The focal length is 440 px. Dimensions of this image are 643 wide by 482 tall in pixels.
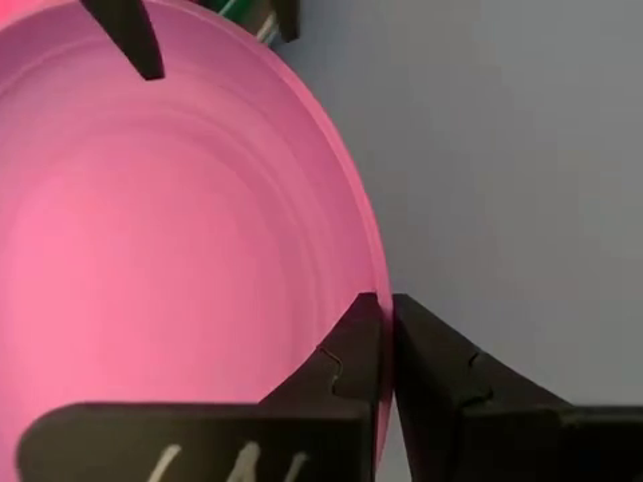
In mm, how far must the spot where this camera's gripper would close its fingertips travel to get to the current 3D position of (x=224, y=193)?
64

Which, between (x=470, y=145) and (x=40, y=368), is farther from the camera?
(x=470, y=145)

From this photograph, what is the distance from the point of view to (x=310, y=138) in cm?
11.5

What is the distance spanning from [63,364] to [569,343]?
0.201 m

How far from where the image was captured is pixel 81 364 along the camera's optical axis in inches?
5.91

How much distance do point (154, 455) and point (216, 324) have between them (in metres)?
0.102

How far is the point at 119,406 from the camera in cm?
3.6

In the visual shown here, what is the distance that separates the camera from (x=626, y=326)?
0.592 feet

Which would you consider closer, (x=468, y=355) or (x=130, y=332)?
(x=468, y=355)

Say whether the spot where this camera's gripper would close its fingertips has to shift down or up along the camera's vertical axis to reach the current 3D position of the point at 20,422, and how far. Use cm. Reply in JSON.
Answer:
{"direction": "down", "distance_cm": 4.3}

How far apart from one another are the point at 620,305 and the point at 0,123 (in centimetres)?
25.3

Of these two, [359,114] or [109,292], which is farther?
[359,114]

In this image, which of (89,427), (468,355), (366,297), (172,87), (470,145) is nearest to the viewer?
(89,427)

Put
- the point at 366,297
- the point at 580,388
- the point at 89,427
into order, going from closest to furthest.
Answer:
the point at 89,427 < the point at 366,297 < the point at 580,388

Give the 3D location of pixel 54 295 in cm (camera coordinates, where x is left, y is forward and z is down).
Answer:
(9.2, 15.4, 1.9)

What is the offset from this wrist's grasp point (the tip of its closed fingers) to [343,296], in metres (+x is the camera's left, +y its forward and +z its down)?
(0.010, 0.009, -0.005)

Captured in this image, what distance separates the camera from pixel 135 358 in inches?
5.67

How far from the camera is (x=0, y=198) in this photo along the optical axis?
159mm

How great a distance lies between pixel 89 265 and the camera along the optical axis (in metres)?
0.150

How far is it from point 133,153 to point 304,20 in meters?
0.158

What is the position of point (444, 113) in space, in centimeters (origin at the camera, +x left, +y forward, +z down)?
(-6.4, 22.3, -6.7)

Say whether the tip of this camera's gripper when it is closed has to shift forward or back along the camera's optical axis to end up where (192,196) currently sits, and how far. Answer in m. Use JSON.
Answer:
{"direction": "forward", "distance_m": 0.030}

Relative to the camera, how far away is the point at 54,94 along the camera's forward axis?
0.488 feet

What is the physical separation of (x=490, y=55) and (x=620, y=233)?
112 mm

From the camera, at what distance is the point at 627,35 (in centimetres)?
21.1

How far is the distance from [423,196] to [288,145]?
0.112 meters

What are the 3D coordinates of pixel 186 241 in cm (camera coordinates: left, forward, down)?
(4.2, 13.9, 0.0)
